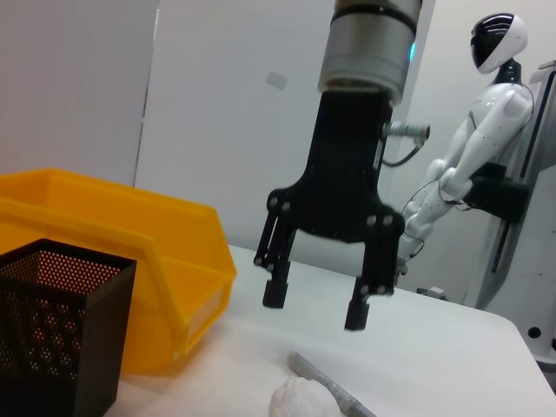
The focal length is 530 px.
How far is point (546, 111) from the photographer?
1.85 m

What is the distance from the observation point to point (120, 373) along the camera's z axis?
0.43 m

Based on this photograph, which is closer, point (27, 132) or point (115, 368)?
point (115, 368)

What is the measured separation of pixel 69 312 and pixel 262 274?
43.2 centimetres

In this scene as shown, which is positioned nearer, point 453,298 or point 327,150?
point 327,150

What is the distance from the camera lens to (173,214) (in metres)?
0.52

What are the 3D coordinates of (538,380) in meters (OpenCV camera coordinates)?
(0.285, 0.182, 0.572)

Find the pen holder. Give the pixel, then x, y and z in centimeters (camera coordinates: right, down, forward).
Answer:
(52,330), at (-12.7, 6.9, 30.9)

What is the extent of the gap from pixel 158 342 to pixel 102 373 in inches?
2.55

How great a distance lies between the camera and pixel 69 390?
31.5 centimetres

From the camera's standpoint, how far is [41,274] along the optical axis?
37.8cm

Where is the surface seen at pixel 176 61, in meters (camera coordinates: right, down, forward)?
(-0.147, -0.231, 0.819)

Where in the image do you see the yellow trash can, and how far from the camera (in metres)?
(131, 252), 0.395 metres

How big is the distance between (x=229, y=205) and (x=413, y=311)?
1.070 feet

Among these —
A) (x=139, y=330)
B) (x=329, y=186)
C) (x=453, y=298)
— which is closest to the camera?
(x=329, y=186)

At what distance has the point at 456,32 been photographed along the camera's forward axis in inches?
91.38

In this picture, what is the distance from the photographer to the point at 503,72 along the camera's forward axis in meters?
1.90

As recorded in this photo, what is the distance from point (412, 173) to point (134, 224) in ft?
6.83

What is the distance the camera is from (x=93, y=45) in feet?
2.18
